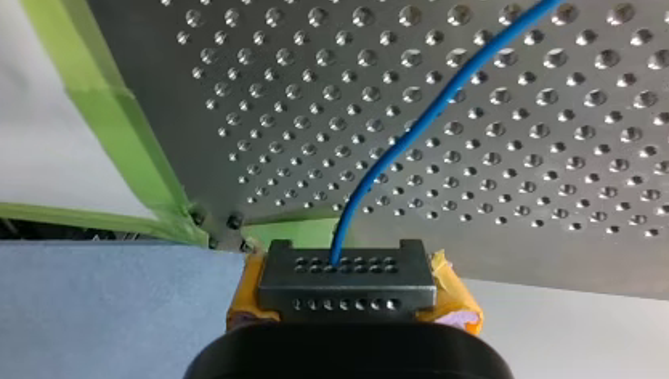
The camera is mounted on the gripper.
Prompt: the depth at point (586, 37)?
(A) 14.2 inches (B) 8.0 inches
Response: B

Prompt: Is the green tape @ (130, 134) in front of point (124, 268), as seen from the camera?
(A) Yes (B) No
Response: A

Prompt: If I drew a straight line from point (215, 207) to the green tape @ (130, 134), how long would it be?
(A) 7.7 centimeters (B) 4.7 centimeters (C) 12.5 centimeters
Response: A

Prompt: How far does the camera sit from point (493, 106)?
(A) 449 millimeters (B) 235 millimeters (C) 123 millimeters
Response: B

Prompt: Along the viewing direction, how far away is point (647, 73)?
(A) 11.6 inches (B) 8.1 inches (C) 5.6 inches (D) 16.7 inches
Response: B

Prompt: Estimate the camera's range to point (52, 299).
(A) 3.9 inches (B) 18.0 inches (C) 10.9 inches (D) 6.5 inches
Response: B

